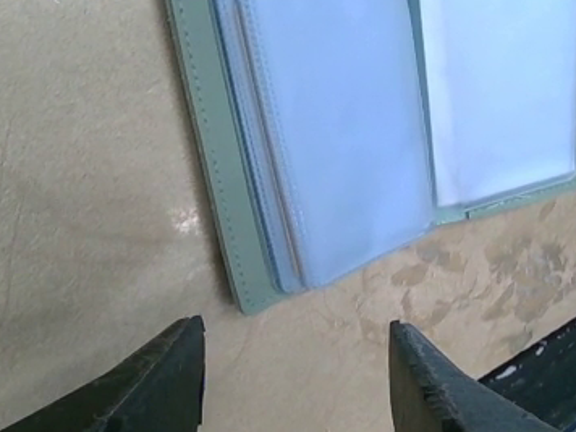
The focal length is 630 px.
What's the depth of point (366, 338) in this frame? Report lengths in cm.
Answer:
Roughly 23.7 cm from the viewpoint.
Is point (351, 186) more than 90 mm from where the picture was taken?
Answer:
yes
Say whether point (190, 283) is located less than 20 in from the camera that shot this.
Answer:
yes
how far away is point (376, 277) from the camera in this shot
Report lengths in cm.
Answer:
23.4 cm, roughly.
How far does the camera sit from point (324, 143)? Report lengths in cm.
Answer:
Estimated at 19.1 cm.
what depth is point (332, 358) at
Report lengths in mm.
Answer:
Depth: 229 mm.
